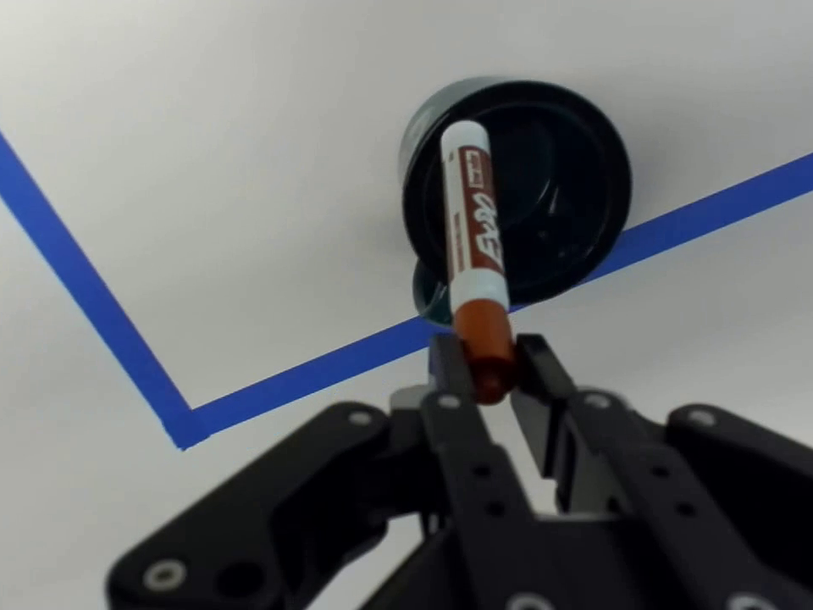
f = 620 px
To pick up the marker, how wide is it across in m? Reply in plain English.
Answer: Approximately 0.018 m.
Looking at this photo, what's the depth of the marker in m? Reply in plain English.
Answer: It's 0.214 m away.
